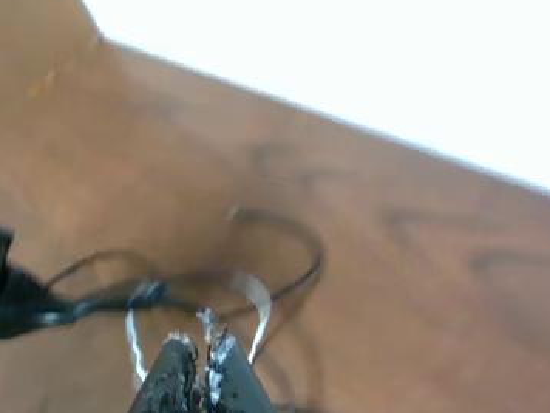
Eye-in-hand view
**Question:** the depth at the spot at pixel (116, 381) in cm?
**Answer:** 50.2

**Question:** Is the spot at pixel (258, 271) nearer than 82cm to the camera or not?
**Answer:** Yes

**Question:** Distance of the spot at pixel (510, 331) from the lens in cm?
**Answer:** 45.3

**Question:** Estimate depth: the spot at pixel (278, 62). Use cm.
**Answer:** 65.6

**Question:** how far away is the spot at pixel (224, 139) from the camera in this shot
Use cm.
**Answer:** 68.8

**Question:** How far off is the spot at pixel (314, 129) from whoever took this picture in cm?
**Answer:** 65.7

